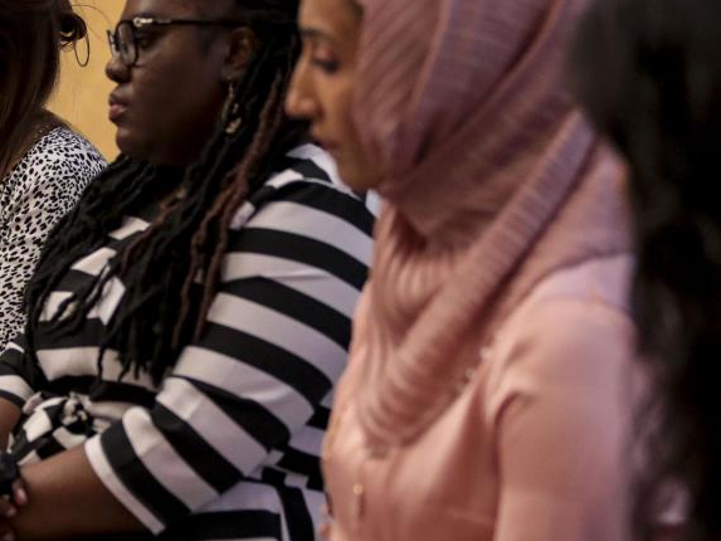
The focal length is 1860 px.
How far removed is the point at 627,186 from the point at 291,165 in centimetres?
102

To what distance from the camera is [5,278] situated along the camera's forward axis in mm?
2677

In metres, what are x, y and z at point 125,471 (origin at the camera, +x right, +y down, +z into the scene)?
(-0.26, 0.22, 2.04)

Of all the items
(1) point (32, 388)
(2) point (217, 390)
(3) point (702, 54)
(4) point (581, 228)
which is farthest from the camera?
(1) point (32, 388)

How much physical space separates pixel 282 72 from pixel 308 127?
77 millimetres

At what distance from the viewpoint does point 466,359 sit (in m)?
1.56

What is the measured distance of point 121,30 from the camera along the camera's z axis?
229 cm

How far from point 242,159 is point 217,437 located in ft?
1.16

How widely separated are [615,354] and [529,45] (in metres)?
0.29

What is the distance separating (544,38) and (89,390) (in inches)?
35.5

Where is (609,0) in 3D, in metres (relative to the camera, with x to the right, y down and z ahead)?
(0.16, -0.17, 1.19)

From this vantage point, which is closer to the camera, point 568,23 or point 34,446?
point 568,23

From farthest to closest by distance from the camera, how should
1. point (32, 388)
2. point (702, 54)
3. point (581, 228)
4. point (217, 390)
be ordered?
point (32, 388) > point (217, 390) > point (581, 228) > point (702, 54)

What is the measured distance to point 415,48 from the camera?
1.57 metres

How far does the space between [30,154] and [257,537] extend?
899 mm

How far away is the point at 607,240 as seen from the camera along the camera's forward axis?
153 centimetres

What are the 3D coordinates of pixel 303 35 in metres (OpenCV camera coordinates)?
(-0.05, -0.21, 1.66)

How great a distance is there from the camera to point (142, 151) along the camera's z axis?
2.29m

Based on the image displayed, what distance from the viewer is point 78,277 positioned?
7.59 ft

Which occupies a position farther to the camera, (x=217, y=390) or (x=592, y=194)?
(x=217, y=390)

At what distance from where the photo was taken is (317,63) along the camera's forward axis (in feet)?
5.47

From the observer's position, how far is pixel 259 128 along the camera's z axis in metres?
2.19
